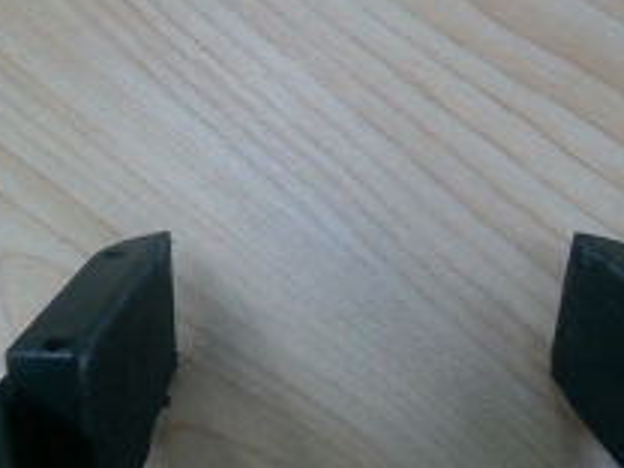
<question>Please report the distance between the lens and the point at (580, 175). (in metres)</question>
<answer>Approximately 0.127 metres.</answer>
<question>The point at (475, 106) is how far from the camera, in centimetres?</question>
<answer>About 13.7 centimetres.</answer>
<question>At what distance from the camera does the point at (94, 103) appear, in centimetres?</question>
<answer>About 13.8 centimetres from the camera.</answer>
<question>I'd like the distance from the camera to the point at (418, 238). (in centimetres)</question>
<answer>12.0 centimetres or so.</answer>
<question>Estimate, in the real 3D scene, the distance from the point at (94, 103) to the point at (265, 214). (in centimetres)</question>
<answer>Around 4.6 centimetres, point to point.</answer>
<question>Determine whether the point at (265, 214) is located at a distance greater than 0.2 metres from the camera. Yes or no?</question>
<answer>no</answer>
